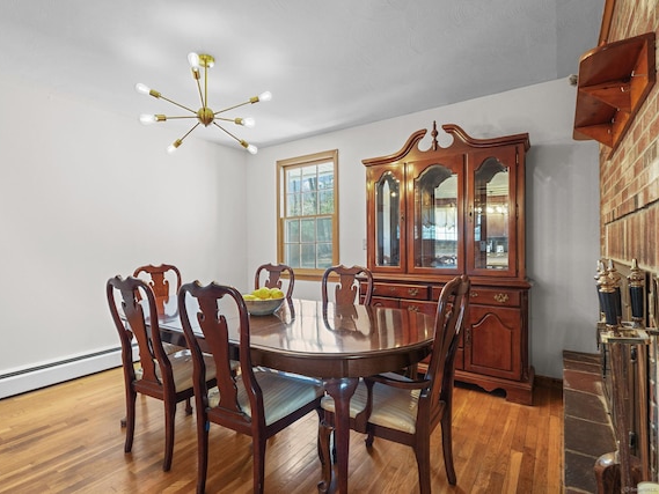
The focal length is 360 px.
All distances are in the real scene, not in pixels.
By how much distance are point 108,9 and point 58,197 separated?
6.16 feet

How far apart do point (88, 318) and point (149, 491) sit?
7.25 ft

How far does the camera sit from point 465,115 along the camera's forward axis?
11.3ft

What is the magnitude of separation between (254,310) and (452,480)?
1.37 meters

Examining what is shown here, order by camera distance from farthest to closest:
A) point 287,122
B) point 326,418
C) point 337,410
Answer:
1. point 287,122
2. point 326,418
3. point 337,410

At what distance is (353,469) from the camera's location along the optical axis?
1975 mm

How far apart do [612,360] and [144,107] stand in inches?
154

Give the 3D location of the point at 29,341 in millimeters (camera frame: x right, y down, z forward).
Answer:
(-2549, 806, 2995)

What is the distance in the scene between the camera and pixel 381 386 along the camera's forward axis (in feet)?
6.13

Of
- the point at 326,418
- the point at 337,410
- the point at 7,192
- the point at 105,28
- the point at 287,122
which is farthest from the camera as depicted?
the point at 287,122

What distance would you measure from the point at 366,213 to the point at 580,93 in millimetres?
2276

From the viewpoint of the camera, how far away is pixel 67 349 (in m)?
3.24

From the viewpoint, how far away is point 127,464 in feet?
6.53

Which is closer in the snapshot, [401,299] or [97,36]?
[97,36]

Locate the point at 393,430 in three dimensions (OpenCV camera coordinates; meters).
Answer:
(0.28, 0.81, 1.62)

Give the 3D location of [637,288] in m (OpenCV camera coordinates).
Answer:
(0.85, 0.12, 1.04)

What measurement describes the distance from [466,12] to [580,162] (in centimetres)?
160

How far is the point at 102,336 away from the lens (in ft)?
11.5

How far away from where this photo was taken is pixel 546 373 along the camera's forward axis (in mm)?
3092

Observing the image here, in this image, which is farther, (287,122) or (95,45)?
(287,122)

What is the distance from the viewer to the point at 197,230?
4441 mm

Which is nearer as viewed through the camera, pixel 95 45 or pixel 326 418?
pixel 326 418

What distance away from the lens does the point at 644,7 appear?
1281 mm
